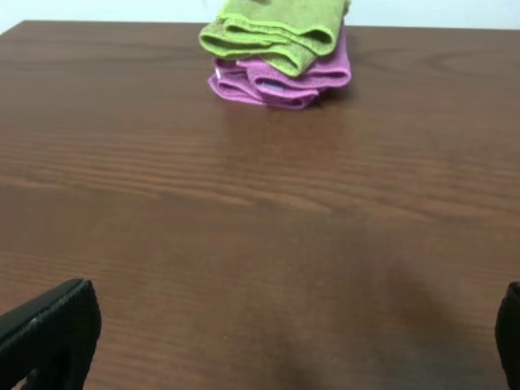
Does the lime-green cloth at [278, 27] lie within 1 in of the gripper's aim line? (yes/no) -> Yes
Determine whether the purple cloth at [247, 82] must be displaced right or left in the image frame to align with the gripper. -> Right
Would the gripper fingertips overshoot the lime-green cloth at [278, 27] given a forward move of 5 in? (yes/no) -> No
Suppose the gripper extends 30 in forward. Do the fingertips end up beyond the point level with the purple cloth at [247, 82]? (yes/no) -> Yes
